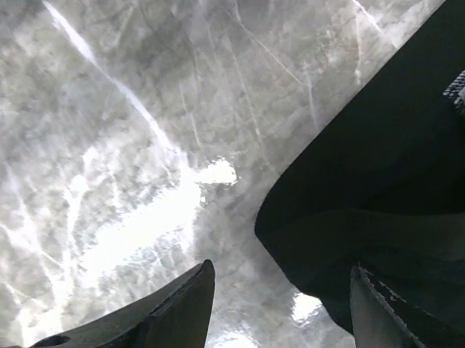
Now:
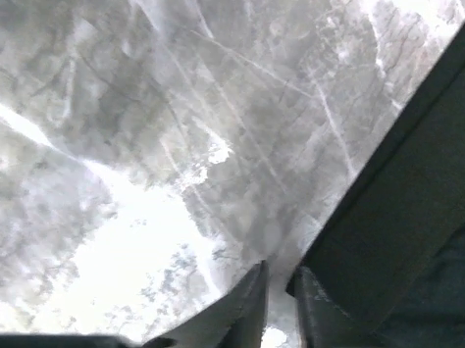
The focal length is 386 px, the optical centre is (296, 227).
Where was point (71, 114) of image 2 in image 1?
[118, 44]
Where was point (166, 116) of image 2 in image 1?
[189, 66]
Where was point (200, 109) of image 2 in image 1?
[215, 68]
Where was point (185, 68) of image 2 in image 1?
[213, 36]
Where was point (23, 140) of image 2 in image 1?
[75, 53]
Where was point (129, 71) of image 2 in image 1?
[171, 26]
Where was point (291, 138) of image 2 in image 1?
[278, 110]
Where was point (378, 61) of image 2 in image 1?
[357, 71]
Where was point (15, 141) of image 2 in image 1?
[69, 52]
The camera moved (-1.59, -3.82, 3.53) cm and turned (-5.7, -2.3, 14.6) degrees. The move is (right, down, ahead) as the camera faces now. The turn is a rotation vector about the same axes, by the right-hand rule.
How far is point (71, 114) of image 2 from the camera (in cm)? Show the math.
Same point in image 1: (118, 44)
Lens distortion: small
Corrected for the turn = (118, 44) rotated by (5.7, 2.3, -14.6) degrees = (82, 51)
Parallax in y = 51 - 114 = -63 px
Pixels from centre = 51 - 227 = -176 px
Depth = (focal length × move down - pixels from centre × move ahead) / parallax = (386 × (-3.82) - (-176) × 3.53) / (-63) = (-1474.52 - (-621.28)) / (-63) = -853.24 / (-63) = 13.5 cm
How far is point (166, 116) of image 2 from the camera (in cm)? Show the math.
Same point in image 1: (189, 66)
Lens distortion: small
Corrected for the turn = (189, 66) rotated by (5.7, 2.3, -14.6) degrees = (158, 54)
Parallax in y = 54 - 116 = -62 px
Pixels from centre = 54 - 227 = -173 px
Depth = (focal length × move down - pixels from centre × move ahead) / parallax = (386 × (-3.82) - (-173) × 3.53) / (-62) = (-1474.52 - (-610.69)) / (-62) = -863.83 / (-62) = 13.9 cm
